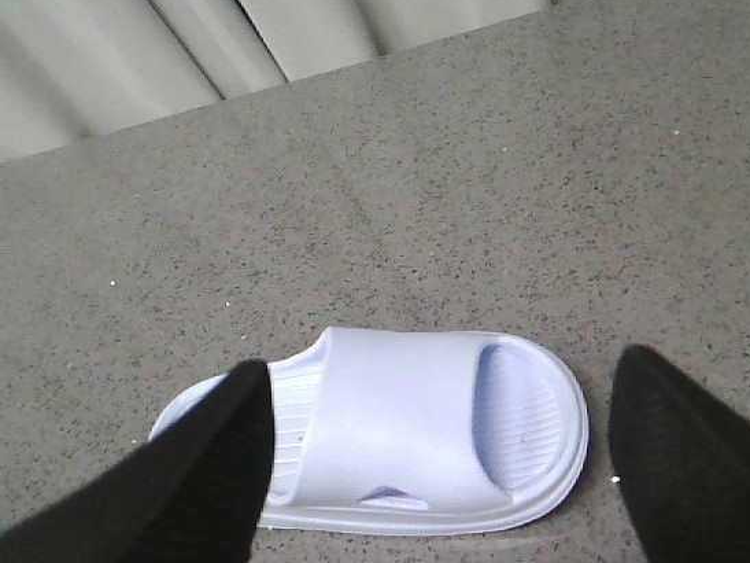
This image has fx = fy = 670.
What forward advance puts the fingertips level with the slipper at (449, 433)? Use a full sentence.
The forward offset of the slipper at (449, 433) from the gripper's fingertips along the approach axis is 149 mm.
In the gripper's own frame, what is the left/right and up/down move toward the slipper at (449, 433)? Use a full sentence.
To line the gripper up with the slipper at (449, 433) in its own frame, it should move 4 mm right and 124 mm down.
